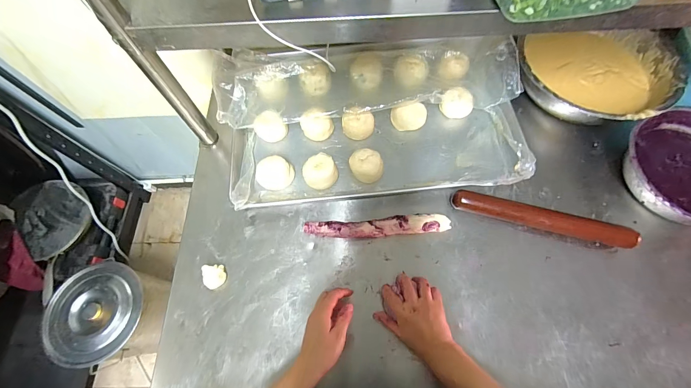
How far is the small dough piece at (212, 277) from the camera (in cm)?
56.7
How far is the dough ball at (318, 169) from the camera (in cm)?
62.5
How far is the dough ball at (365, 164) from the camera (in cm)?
62.5
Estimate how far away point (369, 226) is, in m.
0.574
